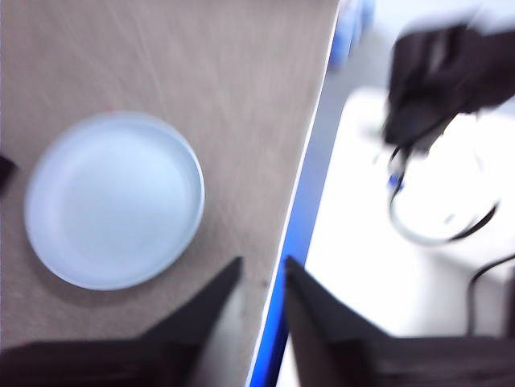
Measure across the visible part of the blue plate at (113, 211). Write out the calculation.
Real size ≈ 20.2 cm
Edge pixels: (48, 269), (181, 135)
Size in pixels = √((181 − 48)² + (269 − 135)²) = 189 px
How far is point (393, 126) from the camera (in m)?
0.425
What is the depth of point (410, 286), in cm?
39.7
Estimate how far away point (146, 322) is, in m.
0.395
